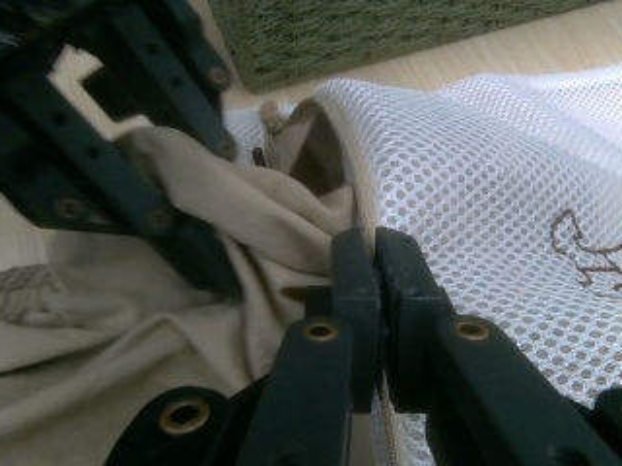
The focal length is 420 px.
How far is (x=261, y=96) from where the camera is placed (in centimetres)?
27.3

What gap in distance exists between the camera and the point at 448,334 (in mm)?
67

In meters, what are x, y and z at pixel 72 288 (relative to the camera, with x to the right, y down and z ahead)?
(-0.106, 0.025, 0.191)

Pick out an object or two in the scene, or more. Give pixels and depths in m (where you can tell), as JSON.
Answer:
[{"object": "mesh bag", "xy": [551, 166]}, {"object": "beige cloth", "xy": [65, 369], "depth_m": 0.201}]

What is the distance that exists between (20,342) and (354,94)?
19.0cm

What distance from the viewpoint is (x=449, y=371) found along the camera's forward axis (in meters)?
0.062

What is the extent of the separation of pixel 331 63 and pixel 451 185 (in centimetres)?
15.3

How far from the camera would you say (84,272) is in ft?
0.617

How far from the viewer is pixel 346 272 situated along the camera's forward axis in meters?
0.087

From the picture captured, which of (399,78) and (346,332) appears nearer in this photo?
(346,332)

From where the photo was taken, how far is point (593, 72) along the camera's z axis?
11.45 inches

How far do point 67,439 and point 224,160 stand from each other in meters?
0.155

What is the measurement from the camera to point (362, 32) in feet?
0.848

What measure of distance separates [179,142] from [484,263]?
119 mm

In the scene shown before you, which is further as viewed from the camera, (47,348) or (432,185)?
(47,348)

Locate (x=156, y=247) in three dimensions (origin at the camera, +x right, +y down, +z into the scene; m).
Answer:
(-0.044, 0.004, 0.121)

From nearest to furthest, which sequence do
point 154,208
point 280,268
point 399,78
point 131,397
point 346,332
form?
point 346,332
point 154,208
point 280,268
point 131,397
point 399,78

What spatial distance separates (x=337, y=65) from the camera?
27.6cm
